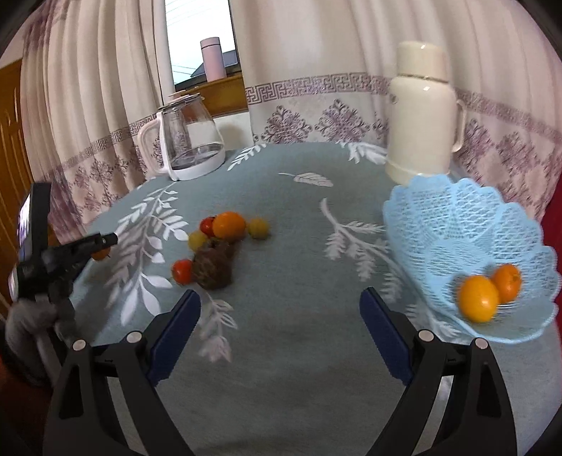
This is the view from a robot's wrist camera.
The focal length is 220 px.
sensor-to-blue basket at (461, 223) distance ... 8.1 inches
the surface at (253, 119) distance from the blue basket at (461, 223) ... 20.6 inches
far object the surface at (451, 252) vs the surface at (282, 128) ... the surface at (282, 128)
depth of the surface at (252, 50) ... 16.2 inches
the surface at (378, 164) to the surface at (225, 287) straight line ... 14.1 inches
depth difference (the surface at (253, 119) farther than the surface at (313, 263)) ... 12.4 inches
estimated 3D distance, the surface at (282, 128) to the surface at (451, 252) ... 20.2 inches
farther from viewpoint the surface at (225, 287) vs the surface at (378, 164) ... the surface at (378, 164)
